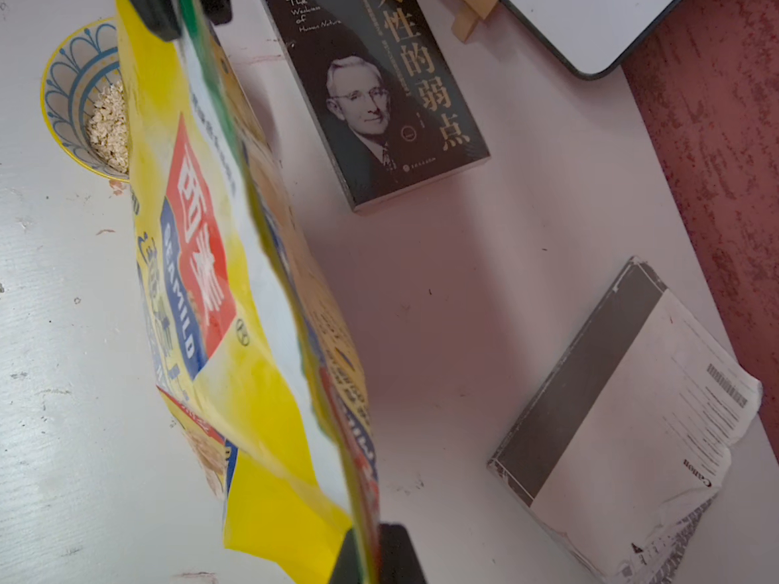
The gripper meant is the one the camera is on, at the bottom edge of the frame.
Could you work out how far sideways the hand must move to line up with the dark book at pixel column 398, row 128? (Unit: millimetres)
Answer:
right 21 millimetres
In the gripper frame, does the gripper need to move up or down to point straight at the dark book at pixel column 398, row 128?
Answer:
up
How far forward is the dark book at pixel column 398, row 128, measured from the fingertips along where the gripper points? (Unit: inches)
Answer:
roughly 14.4 inches
